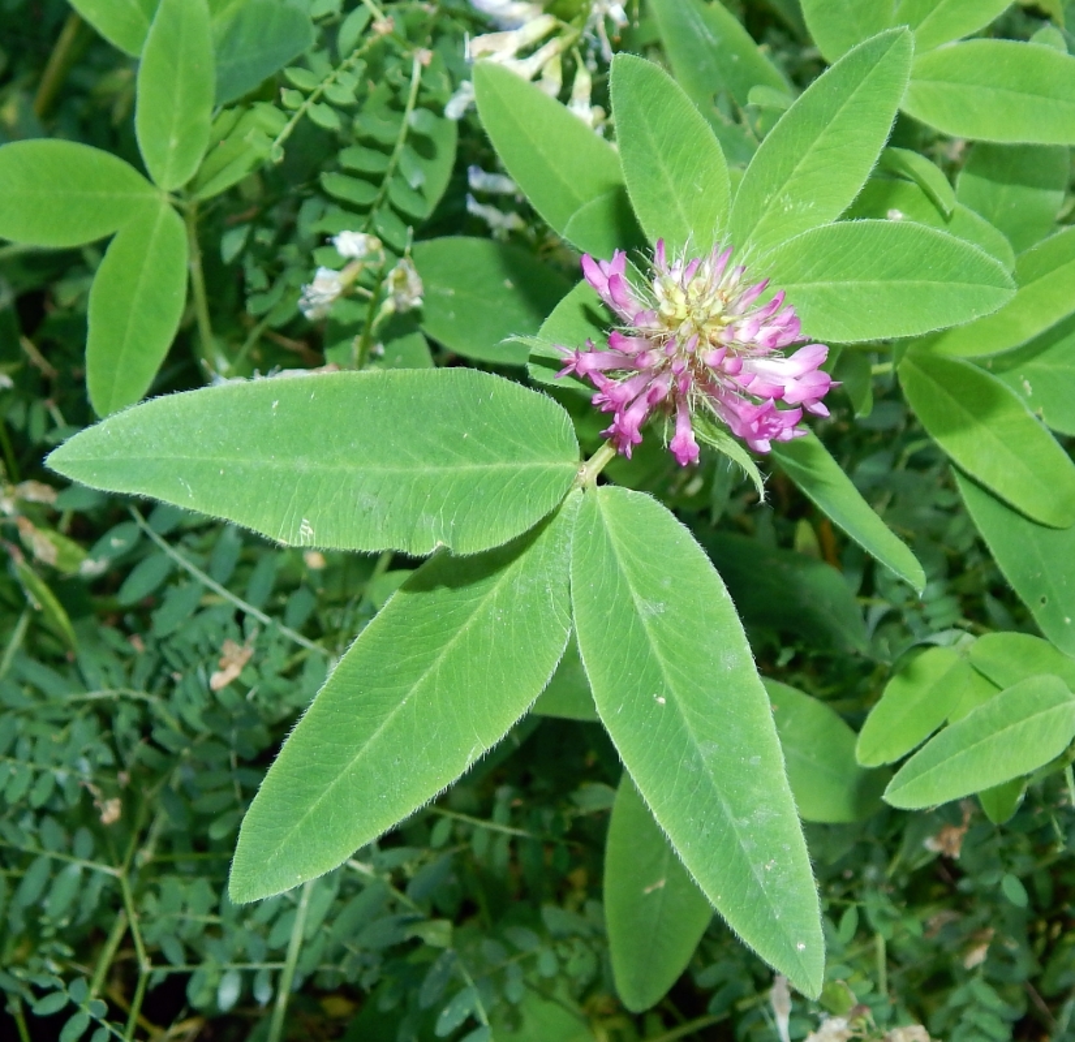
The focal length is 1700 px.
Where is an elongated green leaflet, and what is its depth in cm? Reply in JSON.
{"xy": [343, 459], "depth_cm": 18.0}
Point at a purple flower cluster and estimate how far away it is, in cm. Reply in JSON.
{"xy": [697, 353], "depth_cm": 18.8}
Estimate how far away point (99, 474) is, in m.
0.171
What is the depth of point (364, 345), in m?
0.241
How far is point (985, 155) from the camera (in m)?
0.231
